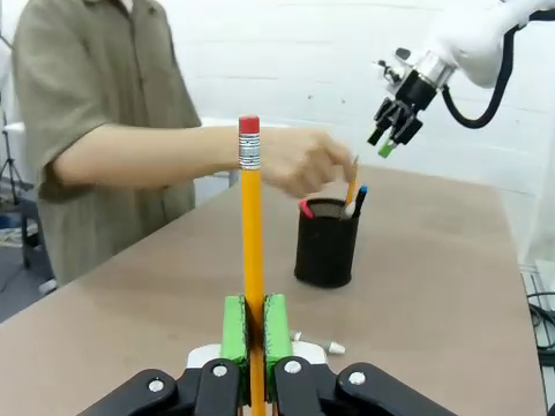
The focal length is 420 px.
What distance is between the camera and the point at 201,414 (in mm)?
85

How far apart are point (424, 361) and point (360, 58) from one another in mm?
1745

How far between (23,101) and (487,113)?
2.476 feet

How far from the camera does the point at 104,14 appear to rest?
21.64 inches

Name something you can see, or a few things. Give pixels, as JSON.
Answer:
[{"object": "pencil", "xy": [252, 258]}]

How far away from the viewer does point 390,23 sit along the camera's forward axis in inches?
70.25

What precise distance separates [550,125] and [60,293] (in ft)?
6.35

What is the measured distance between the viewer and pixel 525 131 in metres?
1.65

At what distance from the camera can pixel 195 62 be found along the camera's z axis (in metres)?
2.26

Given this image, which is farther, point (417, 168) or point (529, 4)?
point (417, 168)

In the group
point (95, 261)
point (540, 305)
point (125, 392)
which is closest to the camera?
point (125, 392)

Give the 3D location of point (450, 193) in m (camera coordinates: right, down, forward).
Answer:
(0.409, -0.035, 0.929)

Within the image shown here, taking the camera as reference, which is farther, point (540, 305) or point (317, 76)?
point (317, 76)

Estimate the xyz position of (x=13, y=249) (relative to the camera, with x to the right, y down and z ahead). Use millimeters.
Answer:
(-1730, 279, 2355)

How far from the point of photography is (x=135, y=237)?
0.69 m

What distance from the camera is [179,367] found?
389 millimetres

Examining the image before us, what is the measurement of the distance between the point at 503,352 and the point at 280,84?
74.21 inches

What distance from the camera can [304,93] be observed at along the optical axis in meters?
2.08
